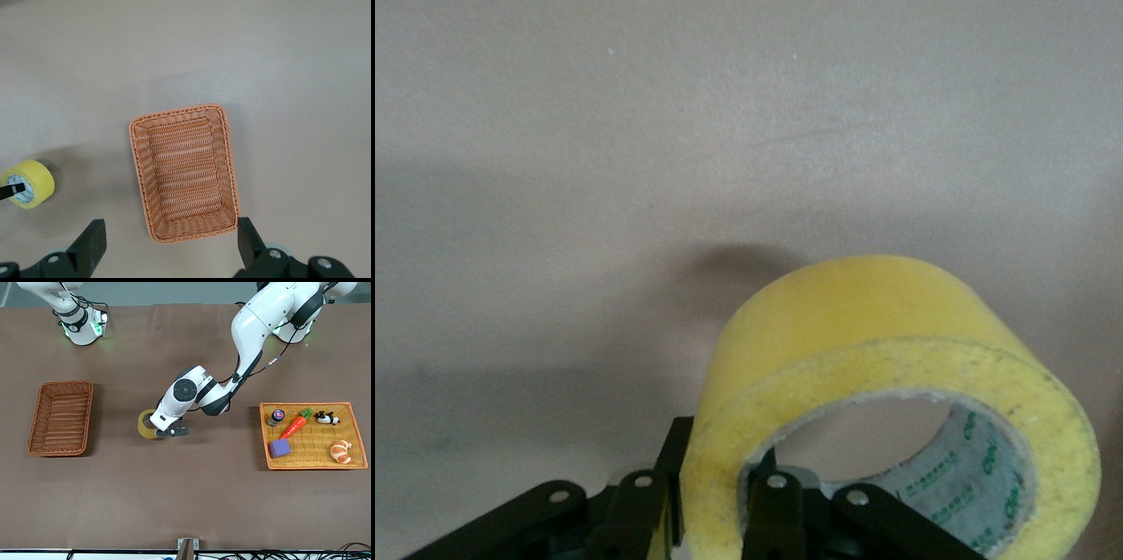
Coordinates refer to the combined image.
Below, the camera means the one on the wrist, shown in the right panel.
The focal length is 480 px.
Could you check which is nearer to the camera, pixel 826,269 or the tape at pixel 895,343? The tape at pixel 895,343
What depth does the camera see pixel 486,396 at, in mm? 186 mm
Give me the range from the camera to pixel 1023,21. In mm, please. 212 mm
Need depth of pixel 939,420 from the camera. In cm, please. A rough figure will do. 24 cm
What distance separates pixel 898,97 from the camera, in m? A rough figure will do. 0.20 m
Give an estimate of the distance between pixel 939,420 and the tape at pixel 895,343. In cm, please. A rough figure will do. 16 cm
